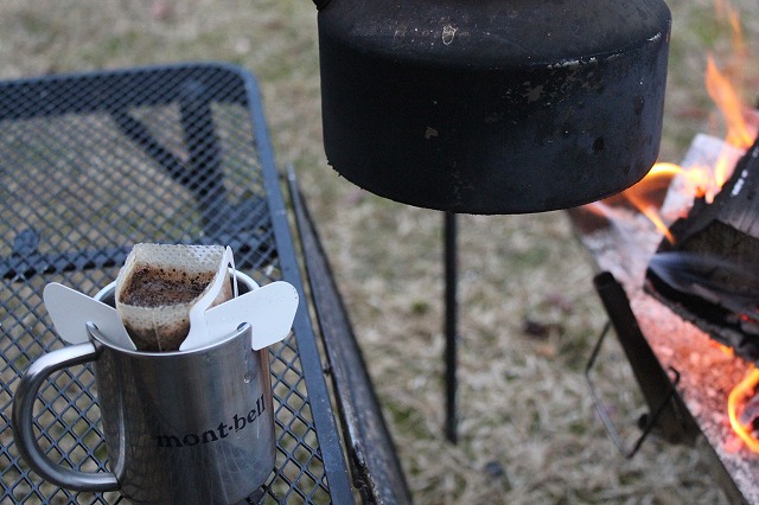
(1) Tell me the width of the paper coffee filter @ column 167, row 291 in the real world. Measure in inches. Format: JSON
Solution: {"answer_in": 2.3}
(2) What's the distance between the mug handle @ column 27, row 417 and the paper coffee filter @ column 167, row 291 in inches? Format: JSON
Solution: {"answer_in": 3.3}
